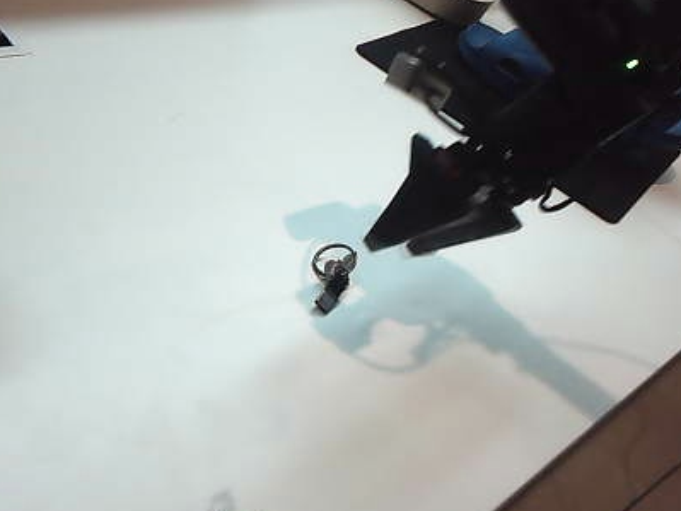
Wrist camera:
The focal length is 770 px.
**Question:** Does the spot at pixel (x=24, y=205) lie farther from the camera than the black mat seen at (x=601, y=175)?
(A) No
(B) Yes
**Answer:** (A)

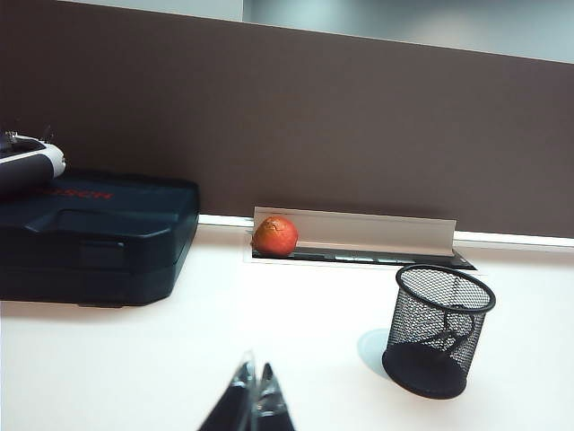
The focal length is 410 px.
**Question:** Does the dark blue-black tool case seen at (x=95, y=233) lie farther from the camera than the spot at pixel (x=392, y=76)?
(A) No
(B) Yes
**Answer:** (A)

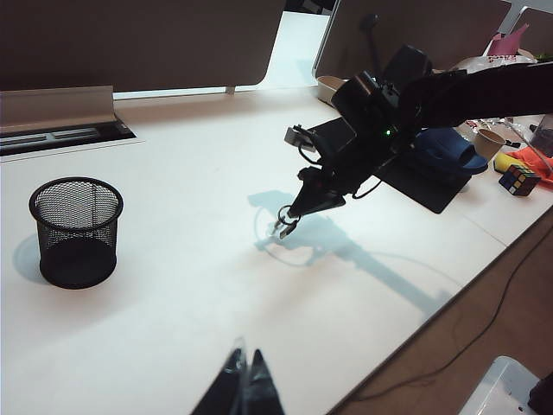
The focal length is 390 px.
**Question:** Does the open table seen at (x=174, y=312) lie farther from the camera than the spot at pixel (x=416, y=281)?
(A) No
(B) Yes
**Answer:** (A)

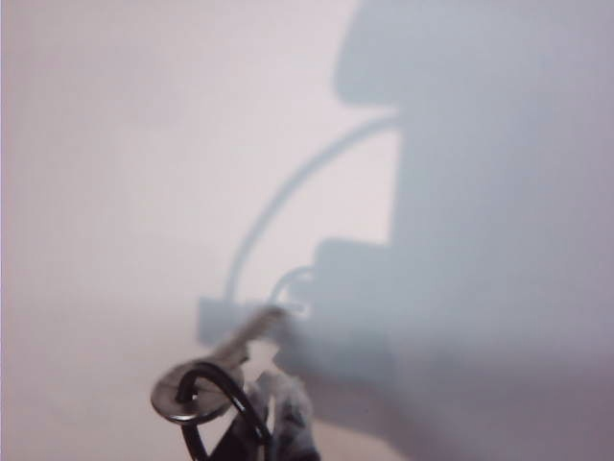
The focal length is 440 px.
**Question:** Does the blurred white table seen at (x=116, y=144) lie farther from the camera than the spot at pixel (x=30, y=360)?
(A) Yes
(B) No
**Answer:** (B)

